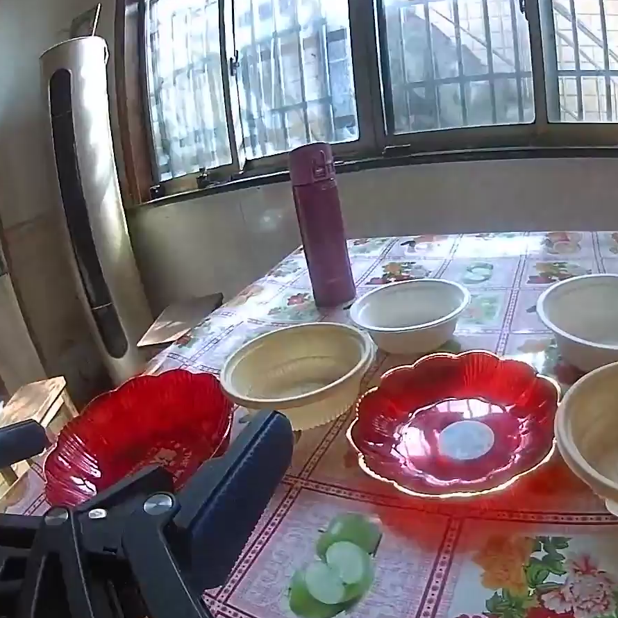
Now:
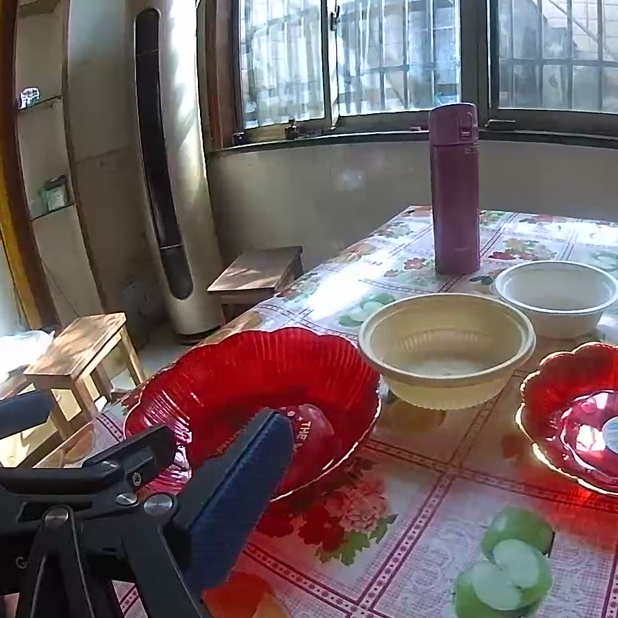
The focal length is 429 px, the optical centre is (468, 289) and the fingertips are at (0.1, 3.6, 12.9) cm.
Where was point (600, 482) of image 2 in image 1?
[424, 486]
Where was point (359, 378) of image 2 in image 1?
[223, 409]
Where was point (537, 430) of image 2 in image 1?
[368, 441]
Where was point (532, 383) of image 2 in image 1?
[367, 398]
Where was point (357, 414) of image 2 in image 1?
[222, 441]
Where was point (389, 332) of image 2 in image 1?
[253, 365]
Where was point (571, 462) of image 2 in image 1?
[402, 468]
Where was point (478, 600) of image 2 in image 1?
[309, 595]
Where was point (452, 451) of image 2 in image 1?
[302, 465]
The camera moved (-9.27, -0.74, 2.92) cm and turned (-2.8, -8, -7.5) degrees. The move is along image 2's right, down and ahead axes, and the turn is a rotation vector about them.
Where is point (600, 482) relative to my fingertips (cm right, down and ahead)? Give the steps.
In image 1: (424, 486)
Lens distortion: too large to triangulate
Depth ≈ 23.6 cm
Right of the camera ≈ 8.1 cm
Down from the camera ≈ 11.9 cm
From the fingertips = (right, down, depth) - fingertips = (8.1, 11.9, 23.6) - (0.1, 3.6, 12.9) = (8.0, 8.3, 10.7) cm
Between the fingers? no
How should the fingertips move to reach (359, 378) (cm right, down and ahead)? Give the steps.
In image 1: (223, 409)
Lens distortion: too large to triangulate
Depth ≈ 32.5 cm
Right of the camera ≈ -8.6 cm
Down from the camera ≈ 7.0 cm
From the fingertips = (right, down, depth) - fingertips = (-8.6, 7.0, 32.5) - (0.1, 3.6, 12.9) = (-8.7, 3.4, 19.6) cm
Between the fingers? no
